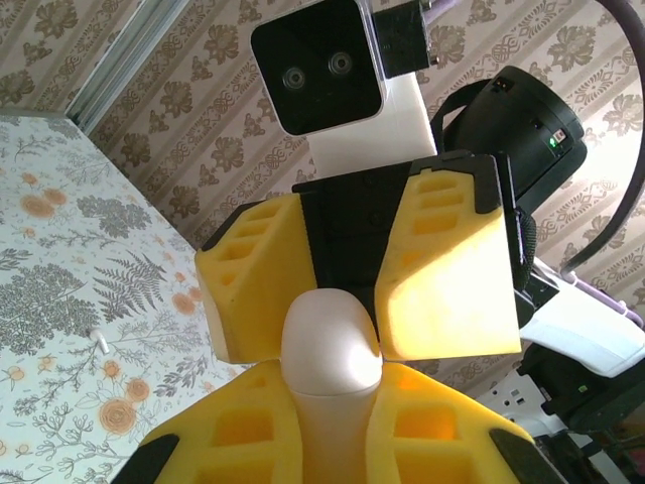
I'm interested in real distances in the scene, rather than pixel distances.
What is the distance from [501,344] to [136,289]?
0.571 metres

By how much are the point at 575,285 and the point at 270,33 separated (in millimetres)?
321

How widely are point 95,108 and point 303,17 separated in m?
0.791

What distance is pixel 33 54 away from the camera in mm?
599

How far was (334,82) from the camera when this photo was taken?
5.51 inches

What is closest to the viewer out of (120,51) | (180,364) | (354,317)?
(354,317)

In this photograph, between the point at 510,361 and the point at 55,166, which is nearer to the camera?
the point at 55,166

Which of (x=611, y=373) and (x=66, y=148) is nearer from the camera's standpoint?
(x=611, y=373)

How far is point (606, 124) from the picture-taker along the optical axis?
634 mm

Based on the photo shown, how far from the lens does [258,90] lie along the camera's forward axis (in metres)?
0.713

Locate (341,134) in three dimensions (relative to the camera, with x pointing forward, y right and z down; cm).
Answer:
(16.3, 0.6, -4.5)

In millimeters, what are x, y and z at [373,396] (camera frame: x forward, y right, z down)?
(75, 9, 29)

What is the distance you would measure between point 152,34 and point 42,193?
0.359 m

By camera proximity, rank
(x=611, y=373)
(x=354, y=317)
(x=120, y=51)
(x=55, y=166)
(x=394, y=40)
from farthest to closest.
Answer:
(x=120, y=51), (x=55, y=166), (x=611, y=373), (x=394, y=40), (x=354, y=317)

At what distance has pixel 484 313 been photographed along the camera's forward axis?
8.3cm

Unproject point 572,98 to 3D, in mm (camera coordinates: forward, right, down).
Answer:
(633, 403, -235)

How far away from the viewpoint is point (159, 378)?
0.491m

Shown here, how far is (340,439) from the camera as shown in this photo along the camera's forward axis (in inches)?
2.89

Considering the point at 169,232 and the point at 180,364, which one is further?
the point at 169,232

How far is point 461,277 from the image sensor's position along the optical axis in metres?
0.081

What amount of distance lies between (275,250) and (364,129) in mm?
75

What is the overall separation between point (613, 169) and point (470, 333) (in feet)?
2.416

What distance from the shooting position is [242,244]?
113 mm
